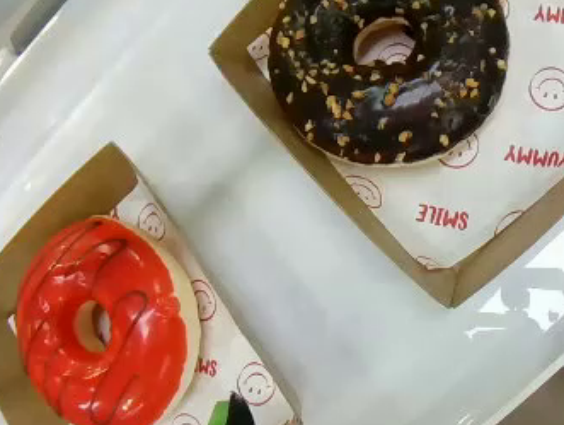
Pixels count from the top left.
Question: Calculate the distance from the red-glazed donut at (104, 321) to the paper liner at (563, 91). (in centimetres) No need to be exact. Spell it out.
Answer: twenty-two centimetres

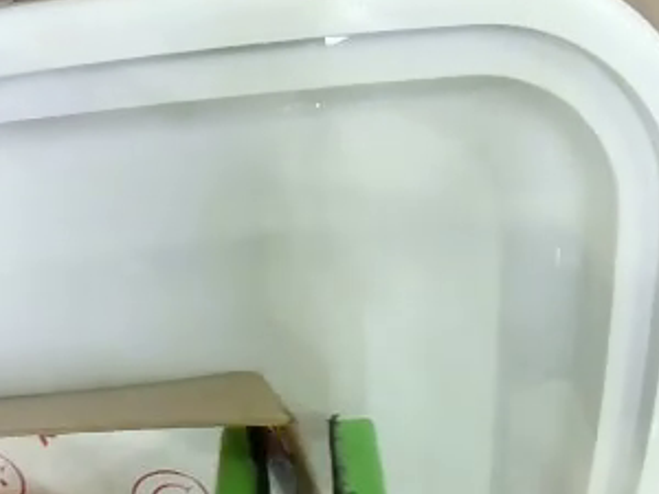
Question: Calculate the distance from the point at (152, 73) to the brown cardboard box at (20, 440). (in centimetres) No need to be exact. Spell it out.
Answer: nine centimetres

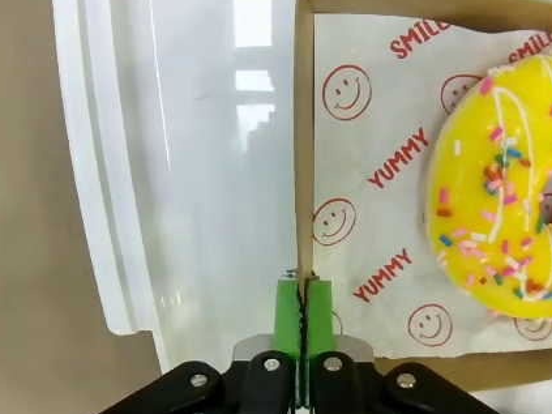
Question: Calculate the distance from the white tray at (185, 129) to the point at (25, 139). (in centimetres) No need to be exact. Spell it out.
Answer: seven centimetres

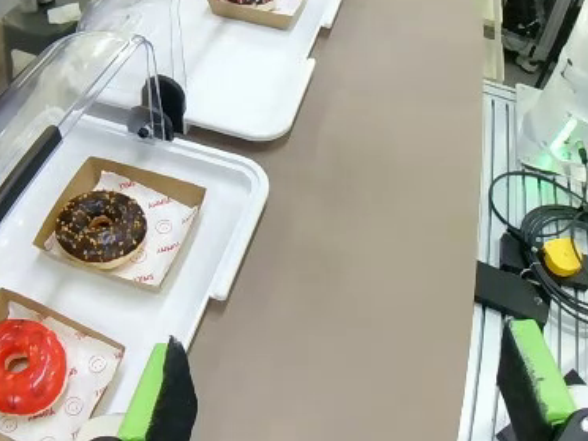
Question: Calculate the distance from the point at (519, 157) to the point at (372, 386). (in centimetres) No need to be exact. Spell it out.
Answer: sixty-one centimetres

